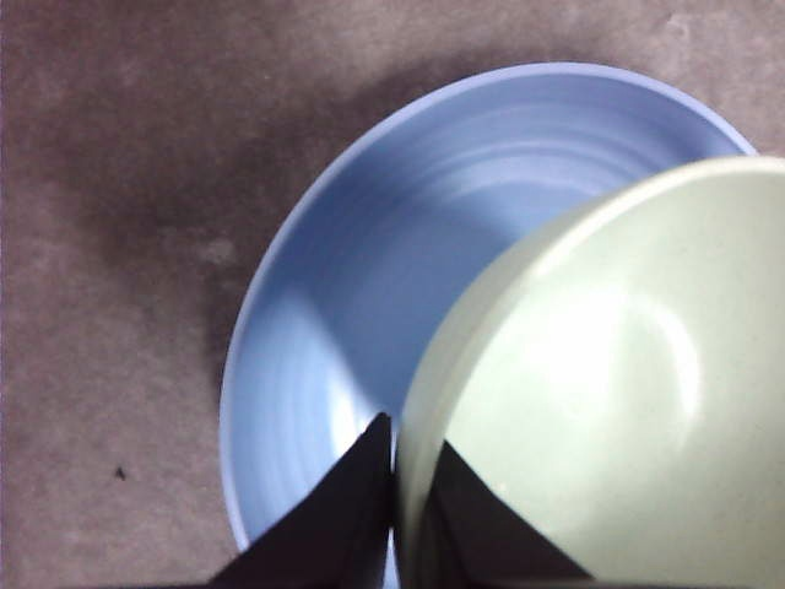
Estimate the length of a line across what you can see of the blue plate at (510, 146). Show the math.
Physical span ≈ 15.0 cm
Edges: (220, 406), (643, 77)
Span in the image = √((643 - 220)² + (406 - 77)²) = 536 px
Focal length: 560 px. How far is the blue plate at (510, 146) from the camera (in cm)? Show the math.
Distance from the camera = focal length × physical span / span in the image = 560 × 15.0 / 536 = 15.7 cm
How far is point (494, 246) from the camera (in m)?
0.177
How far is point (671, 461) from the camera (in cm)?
15.4
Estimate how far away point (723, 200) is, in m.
0.116
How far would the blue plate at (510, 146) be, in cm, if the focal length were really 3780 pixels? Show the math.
Distance from the camera = focal length × physical span / span in the image = 3780 × 15.0 / 536 = 105.8 cm
